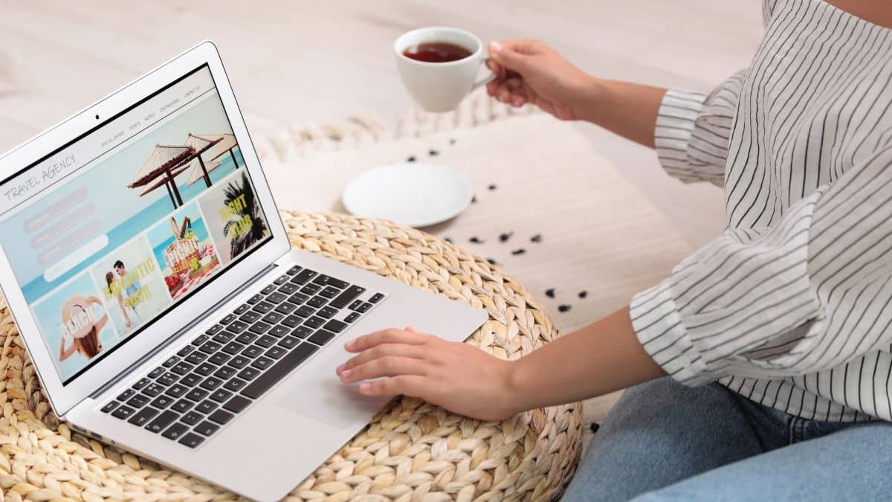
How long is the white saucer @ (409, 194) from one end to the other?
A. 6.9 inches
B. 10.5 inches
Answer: A
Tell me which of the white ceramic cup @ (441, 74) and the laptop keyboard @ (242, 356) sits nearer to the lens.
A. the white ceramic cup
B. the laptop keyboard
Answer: B
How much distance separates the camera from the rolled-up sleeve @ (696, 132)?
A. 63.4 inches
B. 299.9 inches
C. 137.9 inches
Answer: A
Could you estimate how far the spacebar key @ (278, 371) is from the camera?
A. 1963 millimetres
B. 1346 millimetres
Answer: B
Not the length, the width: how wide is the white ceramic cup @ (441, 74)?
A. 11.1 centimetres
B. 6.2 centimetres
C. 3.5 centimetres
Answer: A
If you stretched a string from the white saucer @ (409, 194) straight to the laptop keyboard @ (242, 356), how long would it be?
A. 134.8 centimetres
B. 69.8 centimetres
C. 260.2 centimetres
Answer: B
